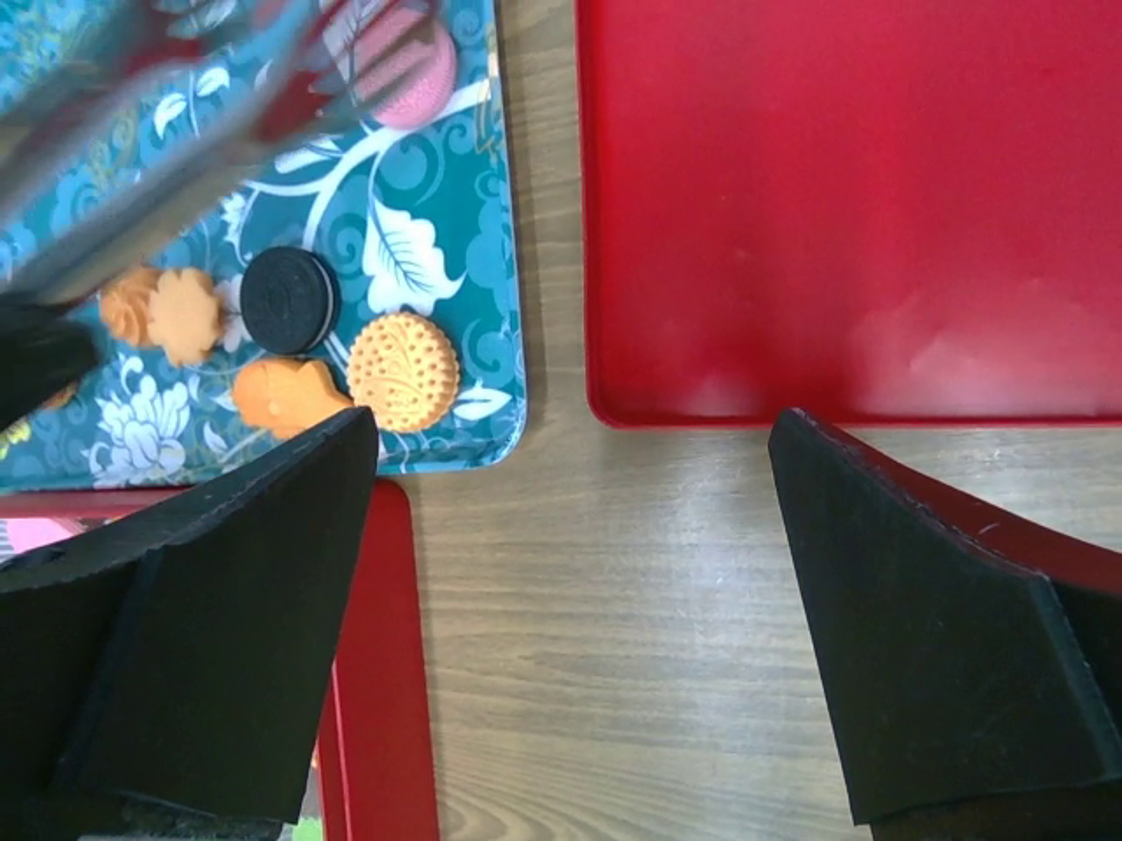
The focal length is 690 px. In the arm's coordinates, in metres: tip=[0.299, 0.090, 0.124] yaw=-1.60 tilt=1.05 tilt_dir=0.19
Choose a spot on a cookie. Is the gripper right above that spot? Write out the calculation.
Cookie: at (404, 372)
Spot straight below the gripper: (674, 504)
Error right in the image ≈ -0.101 m
Error up in the image ≈ 0.052 m
Image right, in the arm's axes = (cos(yaw), sin(yaw)) = (cos(-1.60), sin(-1.60)) = (-0.029, -1.000)
Image up, in the arm's axes = (-sin(yaw), cos(yaw)) = (1.000, -0.029)
Move = error right · image right + error up · image up = -0.101 · (-0.029, -1.000) + 0.052 · (1.000, -0.029) = (0.055, 0.099) m
Target = tip + move = (0.299, 0.090) + (0.055, 0.099) = (0.354, 0.189) m
Length of the move = √(0.055² + 0.099²) = 0.113 m
Lined up (within 0.02 m)? 0.113 ≥ 0.02, so no
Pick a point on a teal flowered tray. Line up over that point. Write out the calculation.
Teal flowered tray: at (404, 209)
Spot straight below the gripper: (674, 504)
Error right in the image ≈ -0.102 m
Error up in the image ≈ 0.120 m
Image right, in the arm's axes = (cos(yaw), sin(yaw)) = (cos(-1.60), sin(-1.60)) = (-0.029, -1.000)
Image up, in the arm's axes = (-sin(yaw), cos(yaw)) = (1.000, -0.029)
Move = error right · image right + error up · image up = -0.102 · (-0.029, -1.000) + 0.120 · (1.000, -0.029) = (0.123, 0.099) m
Target = tip + move = (0.299, 0.090) + (0.123, 0.099) = (0.422, 0.189) m
Length of the move = √(0.123² + 0.099²) = 0.158 m
Lined up before moving (within 0.02 m)? 0.158 ≥ 0.02, so no
